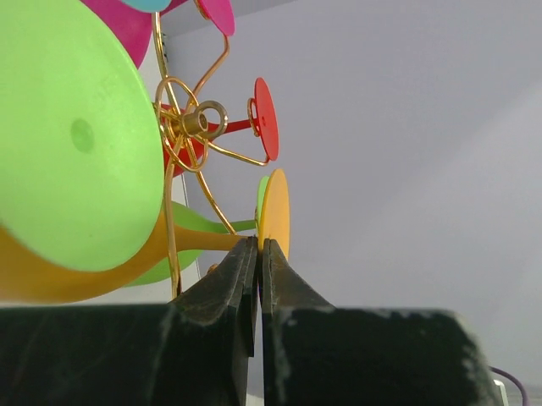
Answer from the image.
1. What depth does the camera see the spot at pixel <436, 81> at? Answer in a sentence.
It's about 28.3 in away.
2. Work out whether the spot at pixel <291, 210> or the spot at pixel <76, 178> is the more distant one. Tell me briefly.
Probably the spot at pixel <291, 210>.
3. camera to the spot at pixel <79, 163> distance pls
Tell me briefly.
3.2 in from the camera.
4. Which of the spot at pixel <273, 304> and the spot at pixel <342, 311> is the camera farther from? Answer in a sentence.
The spot at pixel <273, 304> is the farther one.
5. how far away is the spot at pixel <106, 139> from the camera in this shot
Tell me briefly.
About 3.6 in from the camera.
6. What distance separates the spot at pixel <291, 210> from the spot at pixel <76, 178>? Answer in a sentence.
It comes to 29.5 in.
